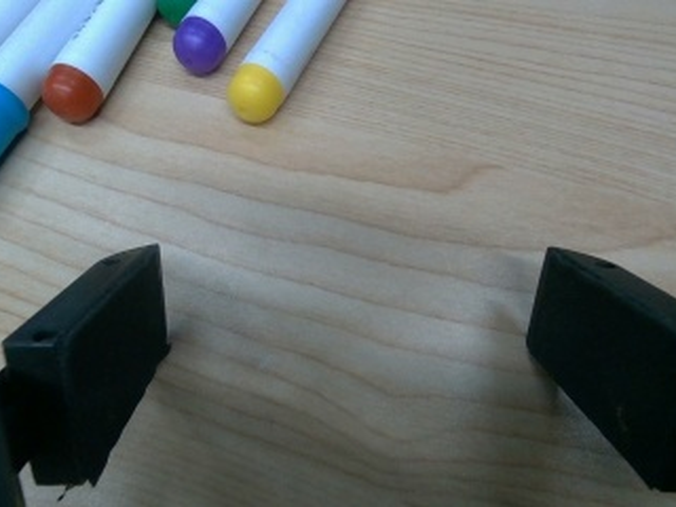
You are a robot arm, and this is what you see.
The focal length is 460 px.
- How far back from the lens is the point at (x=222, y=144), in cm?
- About 12.6 cm.
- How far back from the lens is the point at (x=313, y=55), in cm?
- About 14.4 cm.
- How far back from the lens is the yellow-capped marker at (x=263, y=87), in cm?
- About 12.1 cm.
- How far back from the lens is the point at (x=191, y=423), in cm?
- About 9.3 cm.
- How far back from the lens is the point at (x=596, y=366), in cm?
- About 7.7 cm.
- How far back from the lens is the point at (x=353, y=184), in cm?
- About 12.3 cm.
